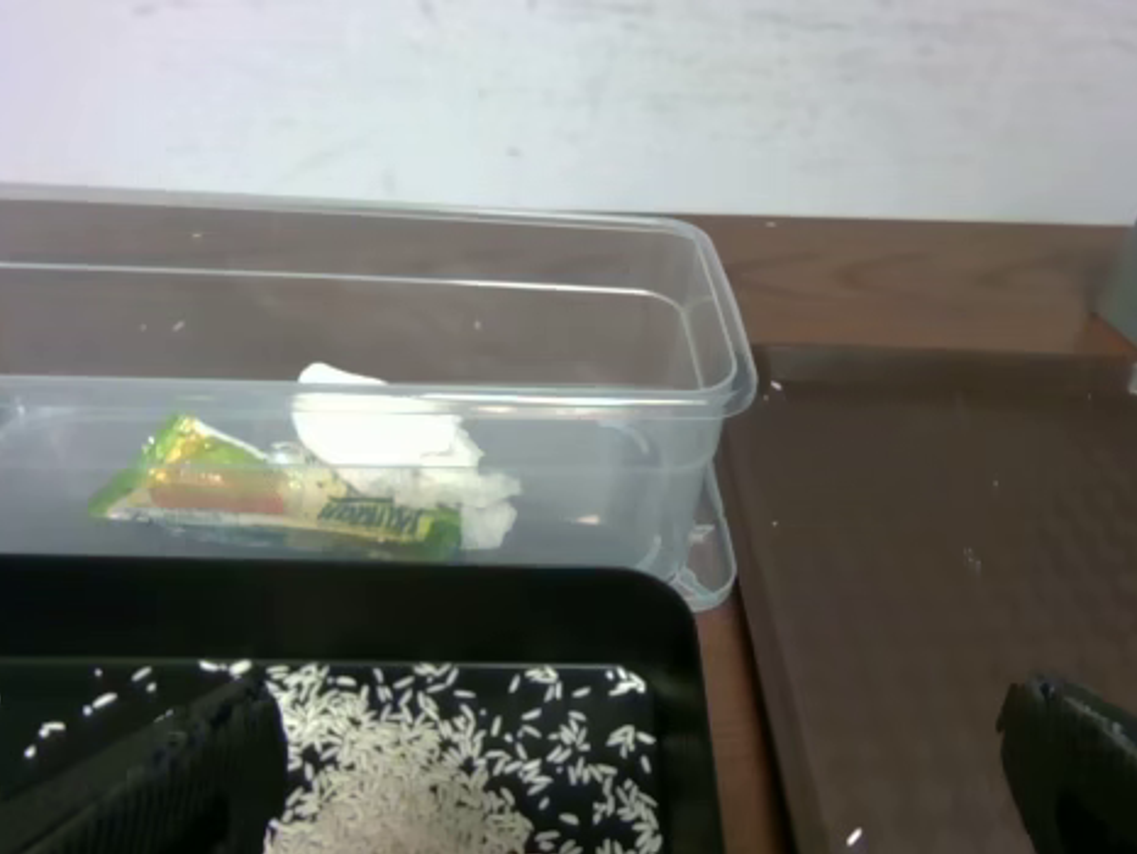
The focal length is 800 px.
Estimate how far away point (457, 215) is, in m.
0.323
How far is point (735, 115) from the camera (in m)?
0.557
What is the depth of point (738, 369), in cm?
25.2
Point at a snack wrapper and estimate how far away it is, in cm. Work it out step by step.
Pixel: (225, 491)
Edge pixels: (134, 464), (459, 531)
Size in the image = √((459 − 134)² + (531 − 464)²) = 332 px
True size ≈ 10.1 cm
Distance from the camera = focal length × true size / size in the image = 800 × 10.1 / 332 = 24.3 cm
